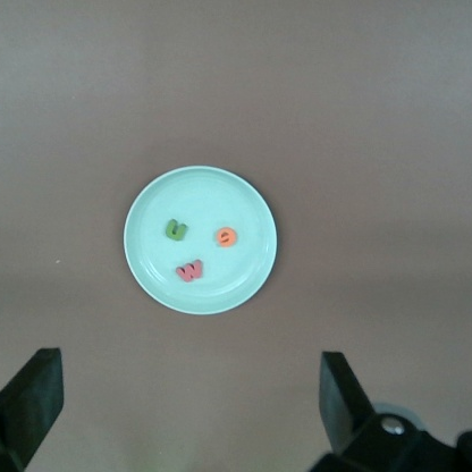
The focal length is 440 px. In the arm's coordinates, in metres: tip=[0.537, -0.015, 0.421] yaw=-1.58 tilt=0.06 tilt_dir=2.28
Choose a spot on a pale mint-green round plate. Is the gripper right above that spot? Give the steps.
Pale mint-green round plate: pixel (207, 199)
Going straight down, the gripper lands at: (226, 198)
Gap right in the image ≈ -0.025 m
Gap up in the image ≈ 0.000 m
Image right, in the arm's axes = (cos(yaw), sin(yaw)) = (cos(-1.58), sin(-1.58)) = (-0.009, -1.000)
Image up, in the arm's axes = (-sin(yaw), cos(yaw)) = (1.000, -0.009)
Move = gap right × image right + gap up × image up = -0.025 × (-0.009, -1.000) + 0.000 × (1.000, -0.009) = (0.000, 0.025) m
Goal = tip + move = (0.537, -0.015) + (0.000, 0.025) = (0.537, 0.010) m
Distance to move = √(0.000² + 0.025²) = 0.025 m
Lined up (within 0.02 m)? 0.025 ≥ 0.02, so no
